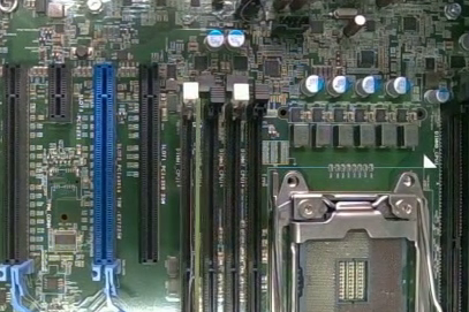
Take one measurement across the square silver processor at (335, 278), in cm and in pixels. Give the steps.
True span ≈ 7.8 cm
Edges: (270, 277), (433, 280)
Span in pixels = sqrt((433 - 270)^2 + (280 - 277)^2) = 163 px
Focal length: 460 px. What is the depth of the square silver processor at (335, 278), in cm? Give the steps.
Depth = focal length * true span / span in pixels = 460 * 7.8 / 163 = 22.0 cm
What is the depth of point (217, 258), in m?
0.212
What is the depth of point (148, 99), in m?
0.211
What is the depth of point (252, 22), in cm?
21.4
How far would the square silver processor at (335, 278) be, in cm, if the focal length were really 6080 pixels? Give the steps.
Depth = focal length * true span / span in pixels = 6080 * 7.8 / 163 = 290.9 cm
